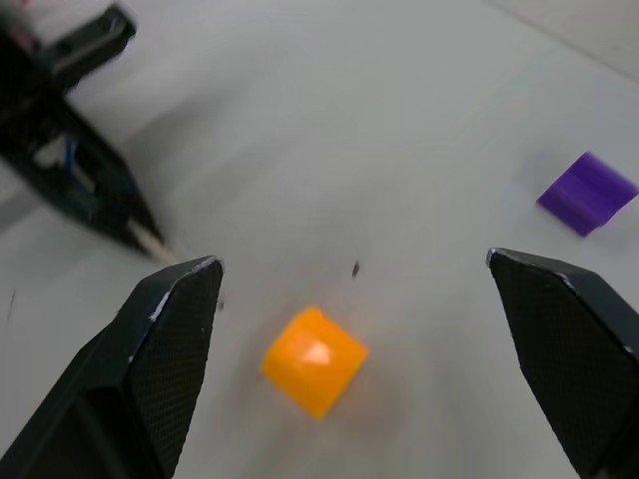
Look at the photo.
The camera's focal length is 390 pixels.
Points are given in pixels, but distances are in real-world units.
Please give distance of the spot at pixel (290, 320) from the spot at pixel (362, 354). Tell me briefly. Best guess: 38 millimetres.
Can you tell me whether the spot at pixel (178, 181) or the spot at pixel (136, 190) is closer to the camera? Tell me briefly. Should be the spot at pixel (136, 190).
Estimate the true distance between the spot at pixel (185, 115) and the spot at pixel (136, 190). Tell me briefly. Close to 68 millimetres.
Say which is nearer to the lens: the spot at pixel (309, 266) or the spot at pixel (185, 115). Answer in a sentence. The nearer one is the spot at pixel (309, 266).
